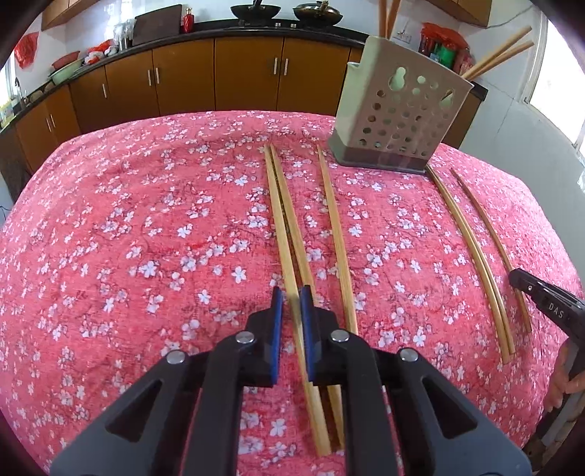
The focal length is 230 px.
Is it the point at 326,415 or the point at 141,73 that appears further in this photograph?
the point at 141,73

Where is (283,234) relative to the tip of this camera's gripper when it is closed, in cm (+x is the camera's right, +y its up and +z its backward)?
(-0.5, 3.8, -2.9)

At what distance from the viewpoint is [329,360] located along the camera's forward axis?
2.56 inches

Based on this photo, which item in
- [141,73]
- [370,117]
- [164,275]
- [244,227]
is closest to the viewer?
[164,275]

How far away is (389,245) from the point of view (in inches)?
6.61

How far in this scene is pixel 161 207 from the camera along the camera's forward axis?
0.165 meters

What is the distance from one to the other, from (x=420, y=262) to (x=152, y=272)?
20.2 centimetres

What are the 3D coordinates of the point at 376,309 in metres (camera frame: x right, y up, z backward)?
(0.056, -0.046, -0.134)

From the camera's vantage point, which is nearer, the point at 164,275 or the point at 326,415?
the point at 326,415

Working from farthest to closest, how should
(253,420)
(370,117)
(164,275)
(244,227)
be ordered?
(370,117) > (244,227) > (164,275) > (253,420)

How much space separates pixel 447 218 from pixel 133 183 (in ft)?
1.087

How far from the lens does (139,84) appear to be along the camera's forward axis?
89.2 centimetres

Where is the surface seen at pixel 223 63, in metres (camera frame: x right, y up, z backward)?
(-0.375, 0.980, -0.928)

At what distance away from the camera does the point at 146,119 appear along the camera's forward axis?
264 millimetres

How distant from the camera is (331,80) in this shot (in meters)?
1.075

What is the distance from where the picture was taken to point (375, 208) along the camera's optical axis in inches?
7.52

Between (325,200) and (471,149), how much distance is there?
1.959 m

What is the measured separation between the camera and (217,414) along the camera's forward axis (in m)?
0.040

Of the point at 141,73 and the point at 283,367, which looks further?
the point at 141,73

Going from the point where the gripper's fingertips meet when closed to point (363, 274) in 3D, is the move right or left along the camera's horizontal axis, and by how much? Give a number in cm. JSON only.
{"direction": "right", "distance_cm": 5.1}

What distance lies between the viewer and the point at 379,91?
0.161m

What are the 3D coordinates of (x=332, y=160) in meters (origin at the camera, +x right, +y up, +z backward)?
(0.045, 0.086, -0.234)

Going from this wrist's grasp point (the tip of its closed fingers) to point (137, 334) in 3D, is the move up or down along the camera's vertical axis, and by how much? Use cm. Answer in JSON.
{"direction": "down", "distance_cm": 2.3}

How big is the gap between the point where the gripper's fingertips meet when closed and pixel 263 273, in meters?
0.025

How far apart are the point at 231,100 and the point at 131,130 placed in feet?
3.687

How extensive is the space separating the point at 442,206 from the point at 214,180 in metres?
0.246

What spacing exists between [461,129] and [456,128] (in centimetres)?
6.4
